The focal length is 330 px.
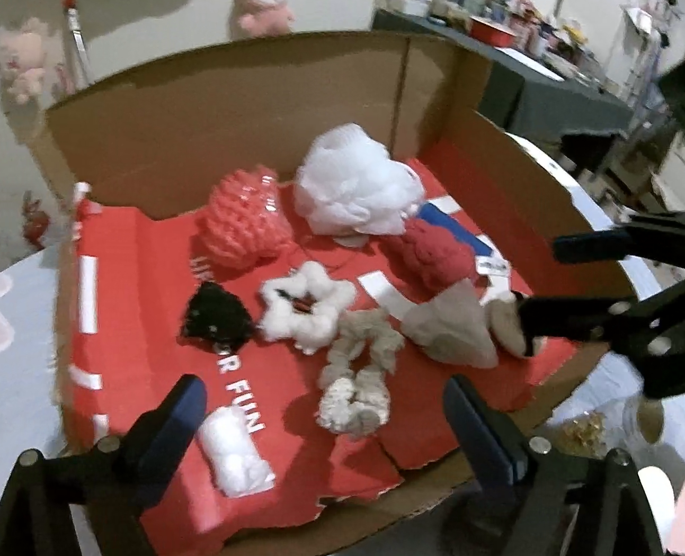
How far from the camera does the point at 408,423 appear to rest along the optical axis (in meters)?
0.175

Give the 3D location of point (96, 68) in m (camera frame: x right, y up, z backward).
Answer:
(-0.721, 0.645, -0.606)

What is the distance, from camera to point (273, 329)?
7.37 inches

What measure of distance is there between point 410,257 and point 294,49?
17.4 cm

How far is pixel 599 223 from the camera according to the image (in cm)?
33.3

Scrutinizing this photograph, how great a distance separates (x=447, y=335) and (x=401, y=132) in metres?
0.206

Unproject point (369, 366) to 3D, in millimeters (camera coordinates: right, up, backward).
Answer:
(15, -48, -171)

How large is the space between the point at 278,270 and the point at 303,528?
0.555 ft

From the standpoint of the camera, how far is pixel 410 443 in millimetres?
166

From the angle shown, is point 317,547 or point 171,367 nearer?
point 317,547

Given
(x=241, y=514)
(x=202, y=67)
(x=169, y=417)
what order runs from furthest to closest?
(x=202, y=67) → (x=241, y=514) → (x=169, y=417)

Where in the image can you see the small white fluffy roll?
(239, 455)

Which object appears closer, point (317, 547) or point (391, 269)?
point (317, 547)

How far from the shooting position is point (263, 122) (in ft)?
0.747

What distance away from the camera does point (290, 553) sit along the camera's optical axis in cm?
10.7

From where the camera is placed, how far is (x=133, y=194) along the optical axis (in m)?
0.215

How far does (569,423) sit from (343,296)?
0.200 m

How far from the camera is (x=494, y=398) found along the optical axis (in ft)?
0.617
